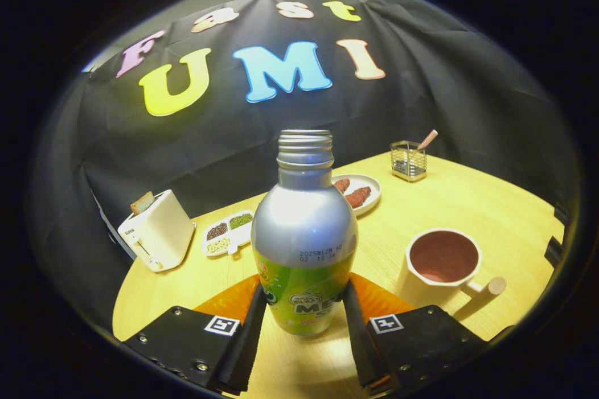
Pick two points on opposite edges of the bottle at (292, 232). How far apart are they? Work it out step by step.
Real span ≈ 5.6 cm
Opposite edges: (250, 232), (357, 232)
Apparent span = 357 - 250 = 107 px
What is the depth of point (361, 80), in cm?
60.9
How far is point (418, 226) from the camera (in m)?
0.32
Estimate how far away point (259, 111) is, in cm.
56.0
